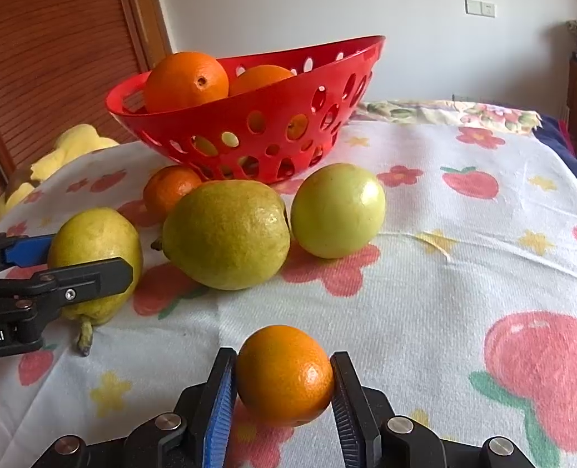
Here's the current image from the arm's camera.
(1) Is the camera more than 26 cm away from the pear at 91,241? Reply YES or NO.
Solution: NO.
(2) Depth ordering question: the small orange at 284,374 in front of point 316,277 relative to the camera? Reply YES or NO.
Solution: YES.
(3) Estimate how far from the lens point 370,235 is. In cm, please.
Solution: That's 18 cm.
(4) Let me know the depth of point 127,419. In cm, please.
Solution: Depth: 13 cm.
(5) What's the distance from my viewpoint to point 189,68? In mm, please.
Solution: 253 mm or so.
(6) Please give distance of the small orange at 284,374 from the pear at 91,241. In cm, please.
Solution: It's about 13 cm.
